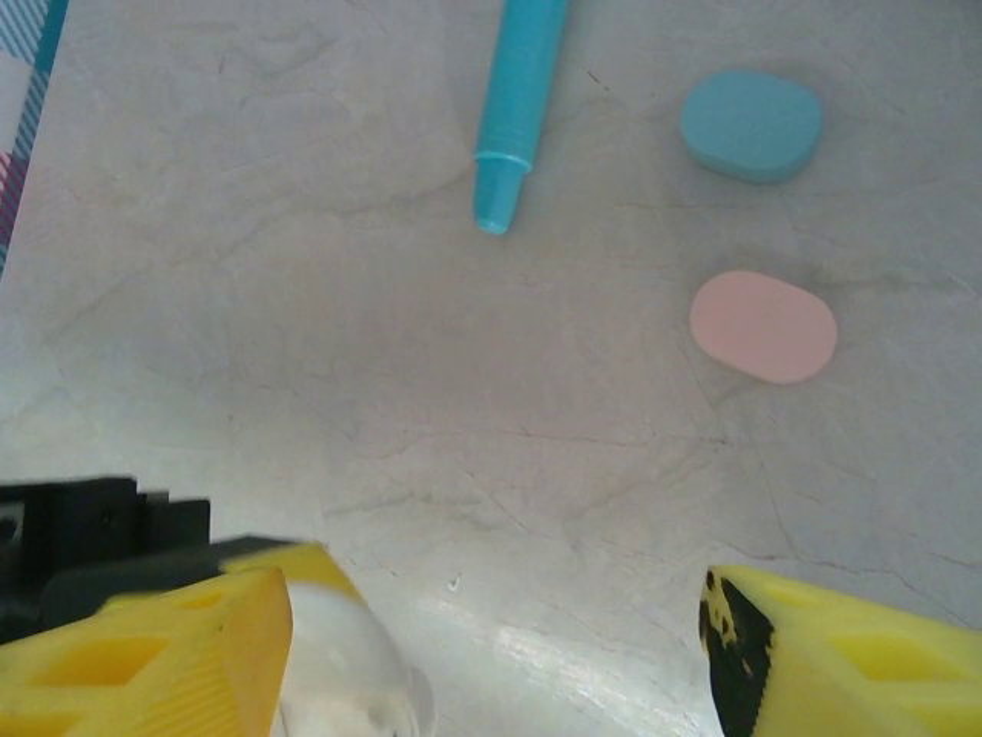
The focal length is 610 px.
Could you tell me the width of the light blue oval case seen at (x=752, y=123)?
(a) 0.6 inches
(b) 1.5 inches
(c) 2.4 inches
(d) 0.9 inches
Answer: c
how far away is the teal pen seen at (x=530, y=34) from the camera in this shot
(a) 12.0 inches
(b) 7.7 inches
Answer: a
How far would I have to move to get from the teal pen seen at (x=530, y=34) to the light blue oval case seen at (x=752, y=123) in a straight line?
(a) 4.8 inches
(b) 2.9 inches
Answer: a
